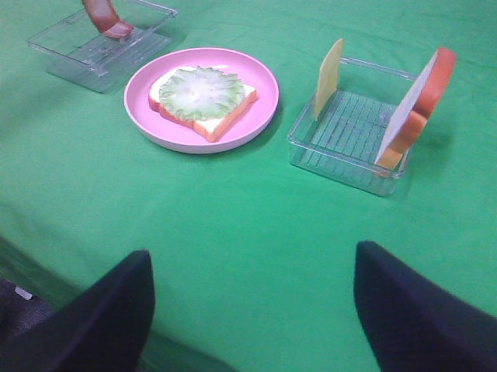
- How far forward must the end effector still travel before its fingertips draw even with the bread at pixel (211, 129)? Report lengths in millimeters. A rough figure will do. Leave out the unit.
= 369
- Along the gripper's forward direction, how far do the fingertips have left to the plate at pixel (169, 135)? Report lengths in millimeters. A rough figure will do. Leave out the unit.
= 382
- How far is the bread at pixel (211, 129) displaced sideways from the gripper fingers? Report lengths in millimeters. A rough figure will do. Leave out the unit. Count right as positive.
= -39
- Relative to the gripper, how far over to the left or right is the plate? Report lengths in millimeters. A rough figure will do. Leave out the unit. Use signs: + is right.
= -94
